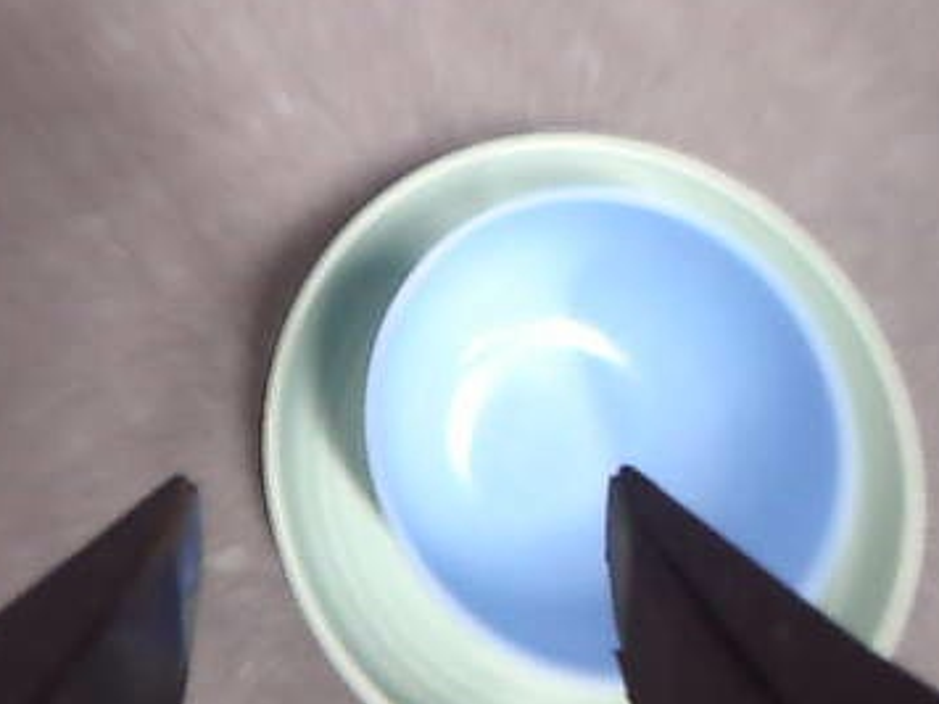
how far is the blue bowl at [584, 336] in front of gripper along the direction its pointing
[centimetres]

25.1 cm

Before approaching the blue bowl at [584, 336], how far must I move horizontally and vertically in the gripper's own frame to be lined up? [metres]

Right by 0.057 m, down by 0.103 m

